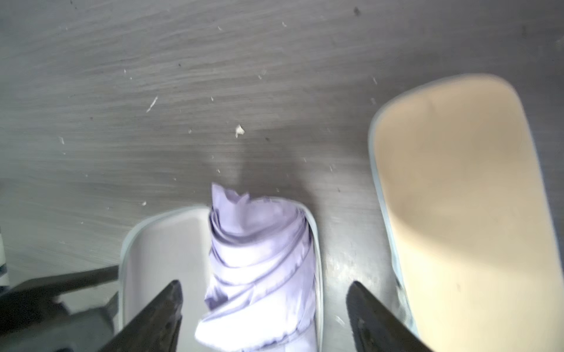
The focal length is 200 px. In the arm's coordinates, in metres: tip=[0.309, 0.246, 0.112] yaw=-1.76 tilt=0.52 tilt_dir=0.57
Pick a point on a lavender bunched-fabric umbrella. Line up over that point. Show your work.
Lavender bunched-fabric umbrella: at (259, 298)
Going straight down, the gripper lands at: (296, 251)
Gap right in the picture ≈ -0.019 m
Gap up in the picture ≈ -0.025 m
Picture right, in the arm's axes = (cos(yaw), sin(yaw)) = (cos(-1.76), sin(-1.76)) = (-0.188, -0.982)
Picture up, in the arm's axes = (-sin(yaw), cos(yaw)) = (0.982, -0.188)
Move = gap right · picture right + gap up · picture up = -0.019 · (-0.188, -0.982) + (-0.025) · (0.982, -0.188) = (-0.021, 0.023) m
Goal = tip + move = (0.309, 0.246) + (-0.021, 0.023) = (0.288, 0.269) m
Distance to move = √((-0.021)² + 0.023²) = 0.031 m
Lined up already (within 0.02 m)? 0.031 ≥ 0.02, so no
